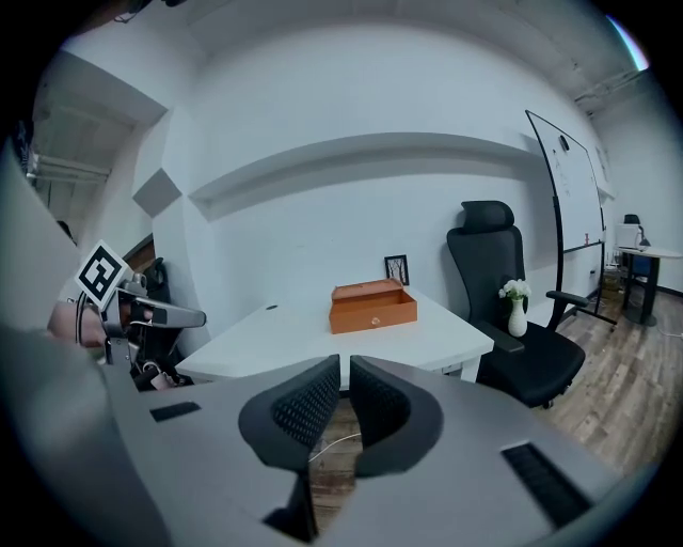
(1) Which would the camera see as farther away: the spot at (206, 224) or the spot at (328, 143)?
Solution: spot at (206, 224)
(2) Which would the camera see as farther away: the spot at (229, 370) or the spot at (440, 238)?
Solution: spot at (440, 238)
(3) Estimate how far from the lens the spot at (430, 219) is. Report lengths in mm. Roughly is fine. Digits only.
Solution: 823
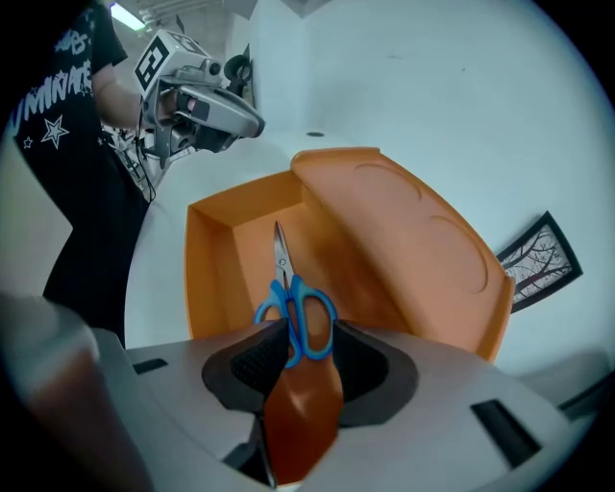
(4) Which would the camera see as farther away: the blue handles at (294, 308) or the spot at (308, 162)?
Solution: spot at (308, 162)
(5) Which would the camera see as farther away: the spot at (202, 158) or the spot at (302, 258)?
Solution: spot at (202, 158)
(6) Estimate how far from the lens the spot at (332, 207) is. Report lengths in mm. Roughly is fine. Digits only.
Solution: 131
